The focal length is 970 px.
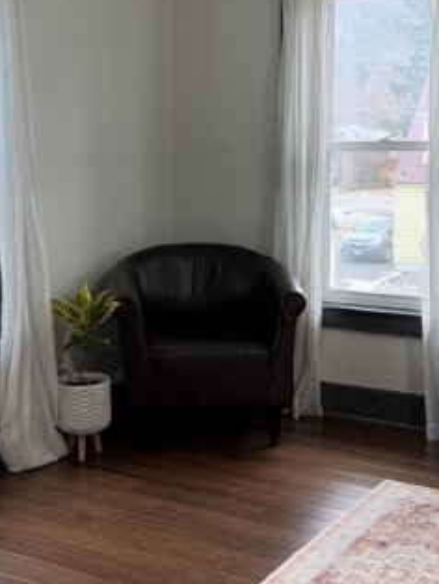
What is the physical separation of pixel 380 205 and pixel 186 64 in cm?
132

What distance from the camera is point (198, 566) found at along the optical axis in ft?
11.0

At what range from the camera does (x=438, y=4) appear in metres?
4.41

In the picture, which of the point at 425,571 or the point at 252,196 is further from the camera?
the point at 252,196

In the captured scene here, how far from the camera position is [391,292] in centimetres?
488

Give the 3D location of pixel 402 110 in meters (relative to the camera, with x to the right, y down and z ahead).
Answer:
(0.88, -0.88, 4.72)

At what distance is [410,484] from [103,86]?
2372mm

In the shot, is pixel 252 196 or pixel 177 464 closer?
pixel 177 464

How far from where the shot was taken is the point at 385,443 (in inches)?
181

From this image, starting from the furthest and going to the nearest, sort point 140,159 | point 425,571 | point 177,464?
point 140,159
point 177,464
point 425,571

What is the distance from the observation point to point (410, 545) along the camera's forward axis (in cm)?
348

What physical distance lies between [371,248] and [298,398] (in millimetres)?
841

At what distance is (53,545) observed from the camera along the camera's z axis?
3.51m

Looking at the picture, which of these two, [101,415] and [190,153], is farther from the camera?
[190,153]

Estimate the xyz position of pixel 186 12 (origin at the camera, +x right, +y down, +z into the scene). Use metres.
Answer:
(-0.18, -1.52, 5.20)

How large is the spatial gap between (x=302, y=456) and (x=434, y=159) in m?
1.48

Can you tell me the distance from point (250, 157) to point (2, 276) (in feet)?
5.36

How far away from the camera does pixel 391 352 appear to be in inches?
191

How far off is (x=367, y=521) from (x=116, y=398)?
5.66 feet

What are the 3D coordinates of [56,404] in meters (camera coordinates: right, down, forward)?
(-0.73, 0.50, 4.36)

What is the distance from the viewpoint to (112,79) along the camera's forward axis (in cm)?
486

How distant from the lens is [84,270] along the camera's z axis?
4.79 metres

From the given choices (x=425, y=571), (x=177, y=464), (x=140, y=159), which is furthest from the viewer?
(x=140, y=159)
